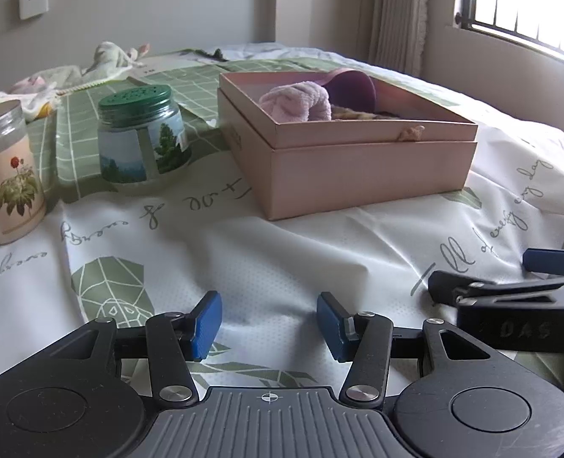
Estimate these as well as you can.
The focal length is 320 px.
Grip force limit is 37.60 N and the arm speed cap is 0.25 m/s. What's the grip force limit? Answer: The grip force limit is 37.60 N.
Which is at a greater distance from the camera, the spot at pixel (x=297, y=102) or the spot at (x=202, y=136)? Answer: spot at (x=202, y=136)
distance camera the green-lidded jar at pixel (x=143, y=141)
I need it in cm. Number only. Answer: 22.4
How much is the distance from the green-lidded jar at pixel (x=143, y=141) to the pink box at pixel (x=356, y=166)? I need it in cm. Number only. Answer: 16.3
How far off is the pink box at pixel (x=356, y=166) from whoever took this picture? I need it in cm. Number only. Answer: 21.7
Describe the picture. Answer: An open black gripper faces a table covered with a white and green leaf-patterned cloth, with a pink box holding soft items and a couple of decorated jars on it.
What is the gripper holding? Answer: The gripper isn't holding anything.
